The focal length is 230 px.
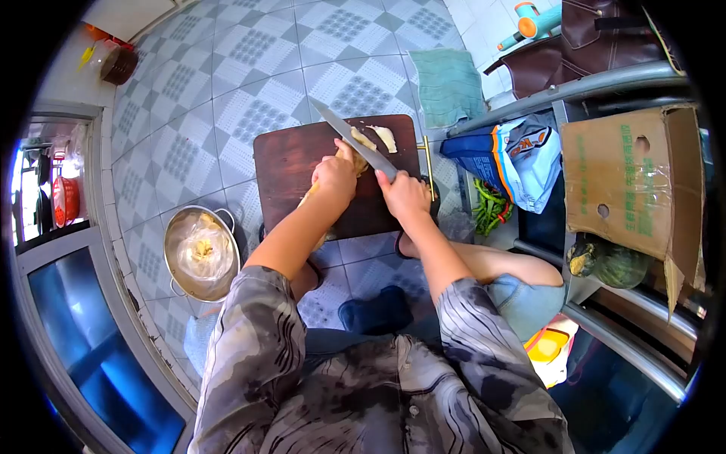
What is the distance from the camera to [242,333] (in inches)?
7.43

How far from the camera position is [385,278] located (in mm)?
704

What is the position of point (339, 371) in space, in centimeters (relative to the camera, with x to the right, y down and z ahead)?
(-3.5, 17.5, 25.9)

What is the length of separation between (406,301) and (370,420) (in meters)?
0.575

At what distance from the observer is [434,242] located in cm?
36.7

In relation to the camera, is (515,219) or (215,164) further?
(515,219)

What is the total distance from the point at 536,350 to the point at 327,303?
619mm

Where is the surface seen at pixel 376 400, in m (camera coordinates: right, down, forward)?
(0.010, 0.181, 0.206)

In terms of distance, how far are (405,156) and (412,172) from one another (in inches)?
1.49

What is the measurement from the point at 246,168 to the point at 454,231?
0.633 meters

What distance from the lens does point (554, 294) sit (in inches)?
10.37

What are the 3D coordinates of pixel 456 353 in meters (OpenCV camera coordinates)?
(0.115, 0.154, 0.256)

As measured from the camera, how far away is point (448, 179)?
668 millimetres

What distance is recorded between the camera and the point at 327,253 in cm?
68.0

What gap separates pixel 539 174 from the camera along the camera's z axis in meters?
0.365

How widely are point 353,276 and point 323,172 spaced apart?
381 mm

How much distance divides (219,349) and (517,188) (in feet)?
1.781

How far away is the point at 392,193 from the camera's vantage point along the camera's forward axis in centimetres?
43.5

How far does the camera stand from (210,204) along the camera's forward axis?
601mm
